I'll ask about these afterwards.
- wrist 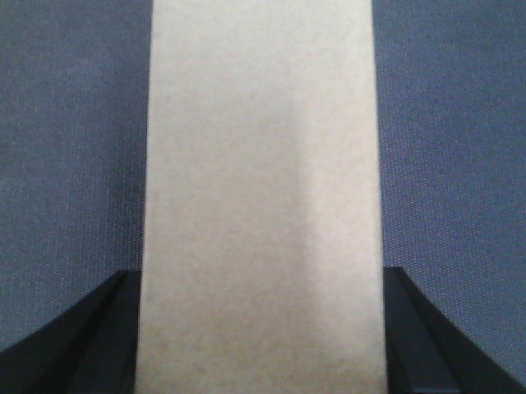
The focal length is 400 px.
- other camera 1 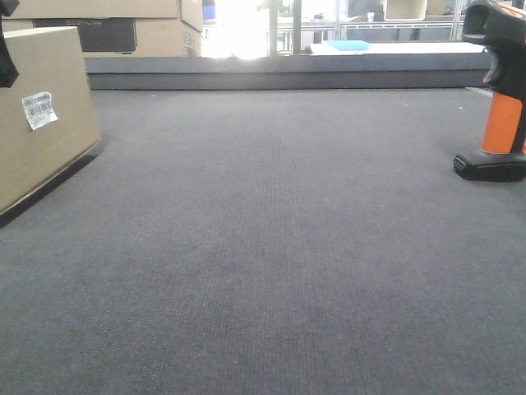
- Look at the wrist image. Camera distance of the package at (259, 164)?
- Approx. 8.3 cm.
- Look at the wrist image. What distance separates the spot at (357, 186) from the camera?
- Approx. 8.3 cm.
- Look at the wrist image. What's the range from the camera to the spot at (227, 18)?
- Approx. 8.9 cm.
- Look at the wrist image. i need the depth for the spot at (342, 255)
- Approx. 8.0 cm.
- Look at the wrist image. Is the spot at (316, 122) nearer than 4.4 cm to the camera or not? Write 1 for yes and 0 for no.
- 0
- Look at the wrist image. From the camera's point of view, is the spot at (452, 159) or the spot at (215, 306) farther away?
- The spot at (452, 159).
